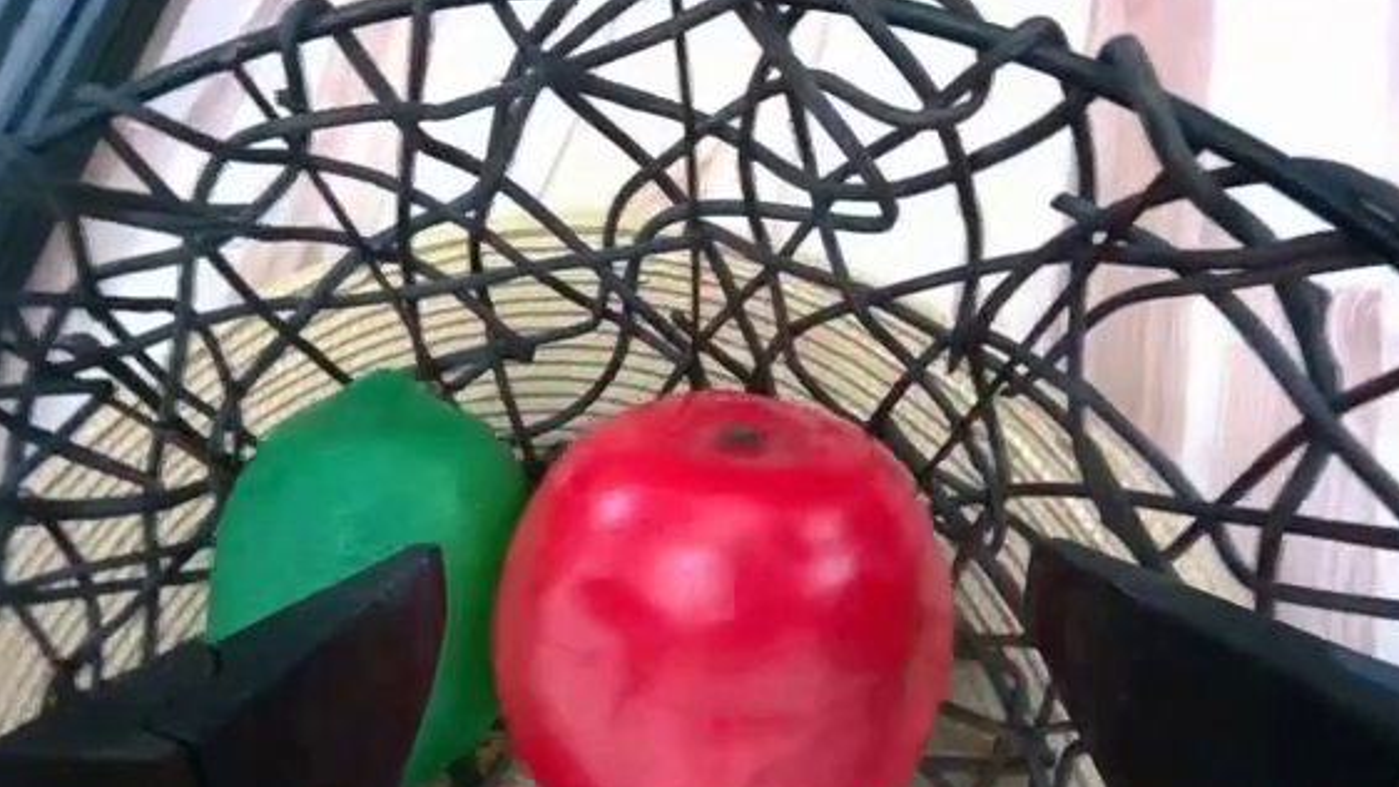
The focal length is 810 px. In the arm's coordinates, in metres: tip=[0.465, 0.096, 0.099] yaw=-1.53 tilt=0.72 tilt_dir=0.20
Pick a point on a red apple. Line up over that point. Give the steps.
Red apple: pixel (725, 636)
Where the gripper would land: (740, 590)
Offset right in the picture ≈ -0.002 m
Offset up in the picture ≈ -0.006 m
Picture right, in the arm's axes = (cos(yaw), sin(yaw)) = (cos(-1.53), sin(-1.53)) = (0.041, -0.999)
Picture up, in the arm's axes = (-sin(yaw), cos(yaw)) = (0.999, 0.041)
Move = offset right × picture right + offset up × picture up = -0.002 × (0.041, -0.999) + (-0.006) × (0.999, 0.041) = (-0.006, 0.002) m
Goal = tip + move = (0.465, 0.096) + (-0.006, 0.002) = (0.459, 0.098) m
Length of the move = √((-0.006)² + 0.002²) = 0.006 m
Lined up before the move (within 0.02 m)? 0.006 < 0.02, so yes
